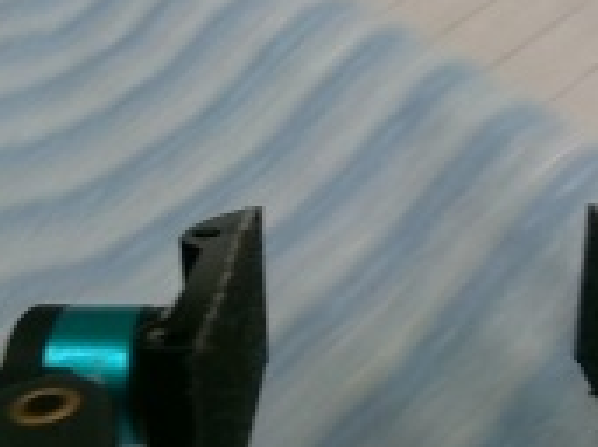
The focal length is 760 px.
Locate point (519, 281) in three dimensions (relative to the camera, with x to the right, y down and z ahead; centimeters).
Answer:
(4.6, 1.2, 15.4)

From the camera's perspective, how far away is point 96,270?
17.0 centimetres

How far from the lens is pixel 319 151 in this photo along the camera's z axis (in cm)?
18.4

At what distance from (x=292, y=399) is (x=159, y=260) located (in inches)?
1.83

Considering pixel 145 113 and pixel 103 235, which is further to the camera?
pixel 145 113

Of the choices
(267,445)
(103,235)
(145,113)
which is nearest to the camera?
(267,445)

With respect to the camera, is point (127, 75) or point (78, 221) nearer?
point (78, 221)

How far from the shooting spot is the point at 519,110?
18.6cm

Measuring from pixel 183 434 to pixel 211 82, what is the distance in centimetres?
14.8

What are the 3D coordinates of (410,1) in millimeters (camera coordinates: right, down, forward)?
(33, -65, 222)

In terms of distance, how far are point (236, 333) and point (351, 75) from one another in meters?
0.129

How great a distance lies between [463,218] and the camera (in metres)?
0.167

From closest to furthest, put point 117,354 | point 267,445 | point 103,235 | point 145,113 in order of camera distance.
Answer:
1. point 117,354
2. point 267,445
3. point 103,235
4. point 145,113

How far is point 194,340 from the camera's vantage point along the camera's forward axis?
2.80 inches

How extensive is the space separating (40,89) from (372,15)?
0.311 feet

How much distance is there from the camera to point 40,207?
0.184 m

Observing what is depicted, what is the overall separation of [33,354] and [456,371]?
8.9 centimetres

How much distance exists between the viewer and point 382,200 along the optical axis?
0.565 ft

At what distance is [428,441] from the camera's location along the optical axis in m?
0.134

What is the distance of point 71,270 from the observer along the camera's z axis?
0.559 ft

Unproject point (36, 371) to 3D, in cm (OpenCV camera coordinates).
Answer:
(-2.5, 1.4, 7.4)

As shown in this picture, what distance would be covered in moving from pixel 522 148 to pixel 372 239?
0.044 m

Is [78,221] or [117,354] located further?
[78,221]
